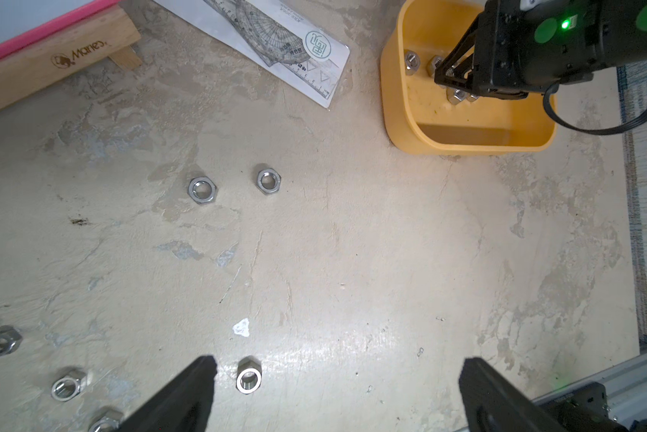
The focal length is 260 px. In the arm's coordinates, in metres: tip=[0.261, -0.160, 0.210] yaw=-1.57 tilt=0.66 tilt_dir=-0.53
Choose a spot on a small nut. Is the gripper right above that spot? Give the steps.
Small nut: at (250, 368)
Spot straight below the gripper: (277, 290)
Offset right in the image ≈ -0.025 m
Offset up in the image ≈ -0.069 m
Image right, in the arm's axes = (cos(yaw), sin(yaw)) = (cos(-1.57), sin(-1.57)) = (0.001, -1.000)
Image up, in the arm's axes = (-sin(yaw), cos(yaw)) = (1.000, 0.001)
Move = offset right * image right + offset up * image up = -0.025 * (0.001, -1.000) + (-0.069) * (1.000, 0.001) = (-0.069, 0.025) m
Target = tip + move = (0.261, -0.160) + (-0.069, 0.025) = (0.192, -0.135) m
Length of the move = sqrt((-0.069)^2 + 0.025^2) = 0.073 m
Lined up (within 0.02 m)? 0.073 >= 0.02, so no
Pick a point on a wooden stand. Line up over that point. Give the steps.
Wooden stand: at (99, 37)
Spot straight below the gripper: (277, 290)
Offset right in the image ≈ -0.137 m
Offset up in the image ≈ 0.184 m
Image right, in the arm's axes = (cos(yaw), sin(yaw)) = (cos(-1.57), sin(-1.57)) = (0.001, -1.000)
Image up, in the arm's axes = (-sin(yaw), cos(yaw)) = (1.000, 0.001)
Move = offset right * image right + offset up * image up = -0.137 * (0.001, -1.000) + 0.184 * (1.000, 0.001) = (0.184, 0.137) m
Target = tip + move = (0.261, -0.160) + (0.184, 0.137) = (0.445, -0.023) m
Length of the move = sqrt(0.184^2 + 0.137^2) = 0.229 m
Lined up before moving (within 0.02 m)? 0.229 >= 0.02, so no
